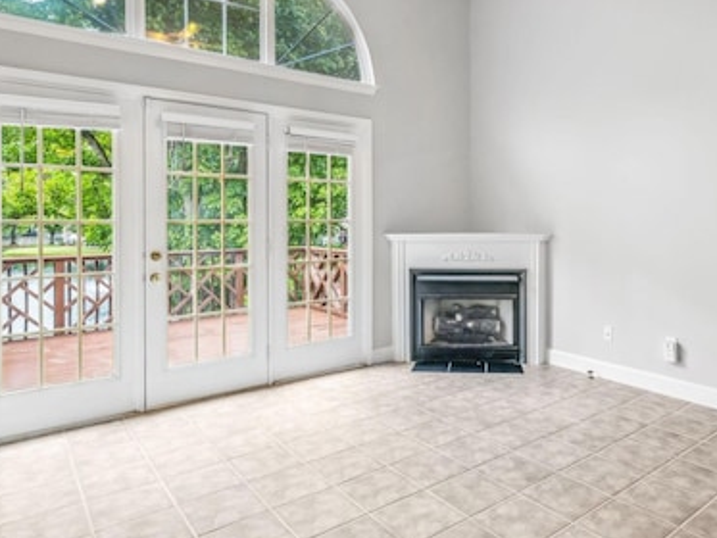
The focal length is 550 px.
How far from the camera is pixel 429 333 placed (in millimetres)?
4847

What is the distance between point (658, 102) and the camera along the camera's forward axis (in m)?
3.55

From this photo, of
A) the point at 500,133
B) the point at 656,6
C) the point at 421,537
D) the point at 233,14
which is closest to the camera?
the point at 421,537

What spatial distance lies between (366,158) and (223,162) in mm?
1177

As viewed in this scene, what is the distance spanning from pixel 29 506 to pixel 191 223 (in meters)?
1.84

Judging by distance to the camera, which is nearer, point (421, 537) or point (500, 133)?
point (421, 537)

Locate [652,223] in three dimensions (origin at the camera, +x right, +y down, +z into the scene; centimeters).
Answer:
(213, -32, 368)

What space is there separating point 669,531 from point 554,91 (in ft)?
11.1

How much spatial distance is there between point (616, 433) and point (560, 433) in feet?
1.08

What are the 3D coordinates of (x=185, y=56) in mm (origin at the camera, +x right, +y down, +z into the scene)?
(-1152, -1462, 3890)

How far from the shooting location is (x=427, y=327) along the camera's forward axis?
485 cm

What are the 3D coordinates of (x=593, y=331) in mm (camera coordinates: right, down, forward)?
(1882, 501, 4209)

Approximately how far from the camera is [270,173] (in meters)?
4.26

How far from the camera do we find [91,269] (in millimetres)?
3771

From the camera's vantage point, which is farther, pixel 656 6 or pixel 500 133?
pixel 500 133

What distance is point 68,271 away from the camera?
371 centimetres

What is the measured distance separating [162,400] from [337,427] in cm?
127

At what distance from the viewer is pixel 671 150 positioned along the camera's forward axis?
3.51 m

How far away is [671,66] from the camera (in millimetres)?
3441

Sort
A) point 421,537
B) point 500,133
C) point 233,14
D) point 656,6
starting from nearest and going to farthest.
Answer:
point 421,537 < point 656,6 < point 233,14 < point 500,133

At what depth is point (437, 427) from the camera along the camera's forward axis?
3419 mm

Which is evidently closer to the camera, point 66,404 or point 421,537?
point 421,537

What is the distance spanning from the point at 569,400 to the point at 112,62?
12.3ft
